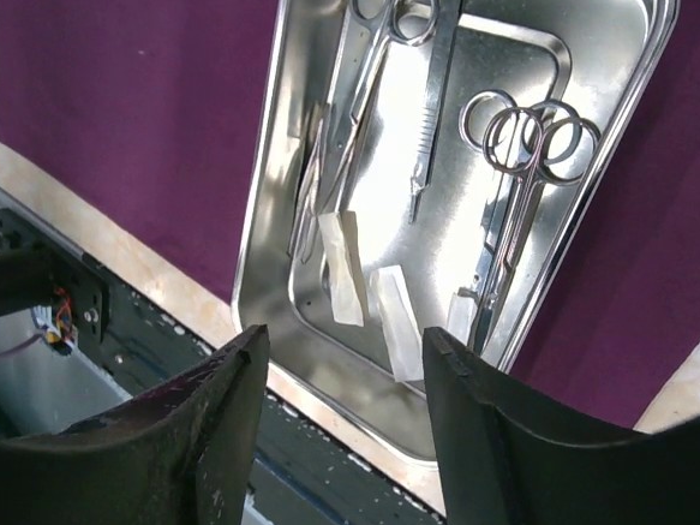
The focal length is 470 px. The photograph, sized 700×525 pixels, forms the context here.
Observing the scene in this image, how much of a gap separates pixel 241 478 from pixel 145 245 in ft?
1.12

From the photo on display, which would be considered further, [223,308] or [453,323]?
[223,308]

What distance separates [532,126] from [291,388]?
0.24 m

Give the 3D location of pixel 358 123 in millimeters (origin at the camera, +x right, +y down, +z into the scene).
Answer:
(5, -76, 257)

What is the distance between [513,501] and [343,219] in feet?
0.73

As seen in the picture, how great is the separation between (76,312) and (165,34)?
0.30 metres

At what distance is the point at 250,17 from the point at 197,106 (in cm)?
7.4

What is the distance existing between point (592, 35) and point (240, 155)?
213 mm

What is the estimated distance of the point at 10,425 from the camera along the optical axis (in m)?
0.69

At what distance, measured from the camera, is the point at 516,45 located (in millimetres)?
206

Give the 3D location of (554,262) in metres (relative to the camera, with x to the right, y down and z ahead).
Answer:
(0.078, 0.000, 0.177)

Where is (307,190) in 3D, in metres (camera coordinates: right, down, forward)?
(-0.025, -0.043, 0.283)

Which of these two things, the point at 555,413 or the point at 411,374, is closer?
the point at 555,413

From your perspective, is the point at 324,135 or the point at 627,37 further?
the point at 324,135

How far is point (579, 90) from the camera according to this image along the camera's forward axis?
0.20m

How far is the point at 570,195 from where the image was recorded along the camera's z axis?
20.6cm

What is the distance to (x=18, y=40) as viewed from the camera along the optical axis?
0.43 m

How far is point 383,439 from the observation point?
252mm

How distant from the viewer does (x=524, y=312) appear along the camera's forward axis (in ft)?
0.63

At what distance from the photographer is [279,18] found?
21.9 centimetres

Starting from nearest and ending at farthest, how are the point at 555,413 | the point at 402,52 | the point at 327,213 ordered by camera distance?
the point at 555,413 → the point at 402,52 → the point at 327,213

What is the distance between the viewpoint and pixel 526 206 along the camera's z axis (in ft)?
0.71

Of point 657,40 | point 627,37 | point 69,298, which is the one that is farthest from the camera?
point 69,298
